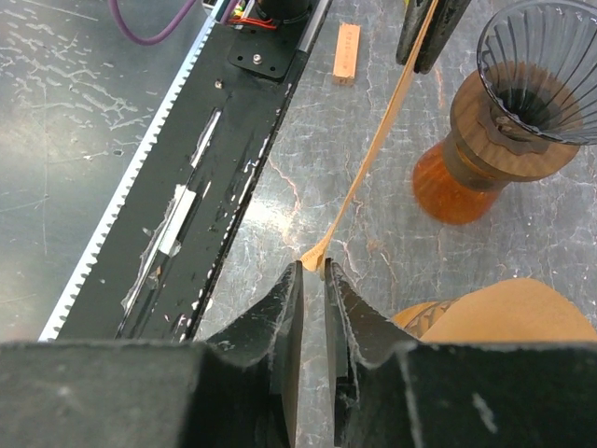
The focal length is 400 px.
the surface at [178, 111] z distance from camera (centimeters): 45.4
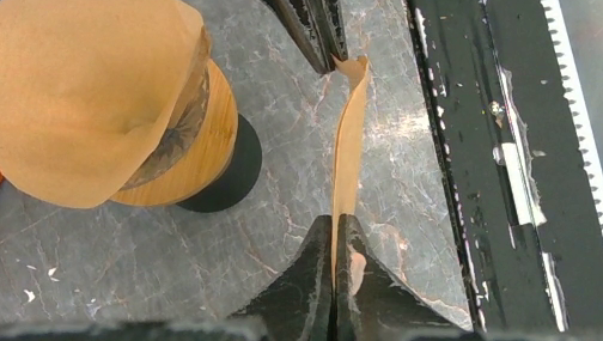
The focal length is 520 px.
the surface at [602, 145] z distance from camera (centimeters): 42.0
